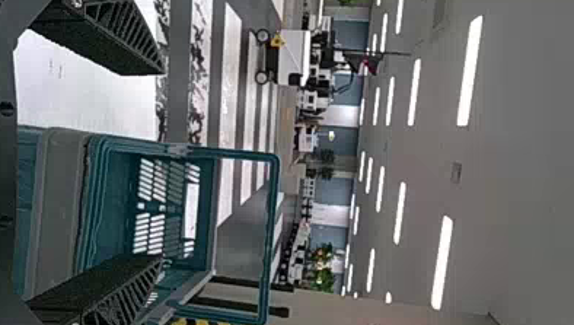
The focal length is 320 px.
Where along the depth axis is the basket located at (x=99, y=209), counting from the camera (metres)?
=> About 0.22 m
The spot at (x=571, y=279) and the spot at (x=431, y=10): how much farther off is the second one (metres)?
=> About 3.43 m
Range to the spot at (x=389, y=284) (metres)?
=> About 6.49 m
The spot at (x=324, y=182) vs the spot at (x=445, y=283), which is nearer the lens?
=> The spot at (x=445, y=283)
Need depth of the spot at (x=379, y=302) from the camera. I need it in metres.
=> About 3.00 m
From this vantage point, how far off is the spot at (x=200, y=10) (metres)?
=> About 2.43 m
